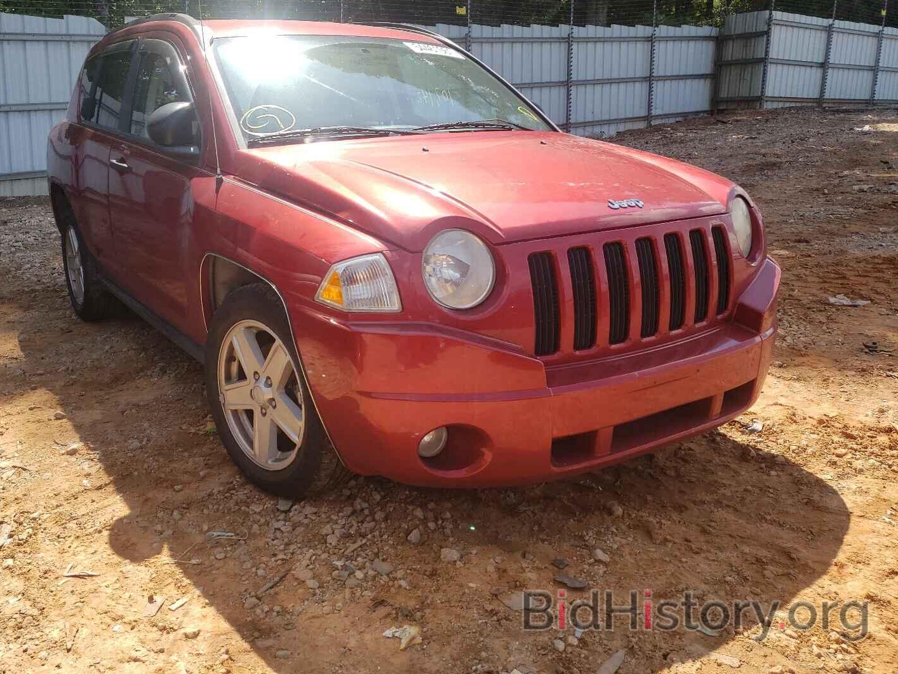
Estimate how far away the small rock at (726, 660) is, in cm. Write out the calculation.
Endpoints: (710, 656), (741, 664)
True size ≈ 8.9 cm
Apparent size = √((741 − 710)² + (664 − 656)²) = 32 px
Focal length ≈ 840 px
Distance = focal length × true size / apparent size = 840 × 8.9 / 32 = 233.6 cm
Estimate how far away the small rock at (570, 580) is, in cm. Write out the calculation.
Endpoints: (553, 575), (587, 588)
True size ≈ 11.3 cm
Apparent size = √((587 − 553)² + (588 − 575)²) = 36 px
Distance = focal length × true size / apparent size = 840 × 11.3 / 36 = 263.7 cm
